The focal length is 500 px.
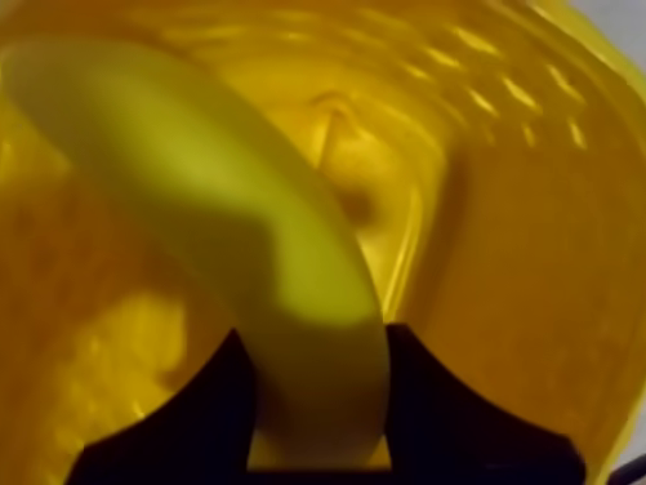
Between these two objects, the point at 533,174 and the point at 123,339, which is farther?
the point at 123,339

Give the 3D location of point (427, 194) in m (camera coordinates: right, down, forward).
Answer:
(0.042, -0.020, 0.199)

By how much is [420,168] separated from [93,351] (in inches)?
6.44

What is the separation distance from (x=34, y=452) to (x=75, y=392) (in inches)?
1.97

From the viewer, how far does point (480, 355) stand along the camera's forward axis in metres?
0.198

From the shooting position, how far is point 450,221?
19.8cm

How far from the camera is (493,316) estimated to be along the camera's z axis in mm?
195

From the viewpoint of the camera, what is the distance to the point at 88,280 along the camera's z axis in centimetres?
19.9

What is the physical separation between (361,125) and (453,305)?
8.2 cm

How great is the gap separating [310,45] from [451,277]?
0.353 feet

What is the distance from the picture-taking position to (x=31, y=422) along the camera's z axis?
0.206m

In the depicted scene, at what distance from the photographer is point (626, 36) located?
0.668ft

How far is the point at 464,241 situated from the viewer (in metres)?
0.196

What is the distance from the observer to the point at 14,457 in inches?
8.17

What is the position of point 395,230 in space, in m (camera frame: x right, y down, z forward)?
(0.029, -0.005, 0.202)

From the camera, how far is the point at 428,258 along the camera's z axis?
20.3cm

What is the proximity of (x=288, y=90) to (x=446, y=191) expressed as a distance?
75mm

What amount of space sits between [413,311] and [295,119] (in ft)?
0.303

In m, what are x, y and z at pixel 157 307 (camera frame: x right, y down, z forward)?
(-0.070, 0.028, 0.203)
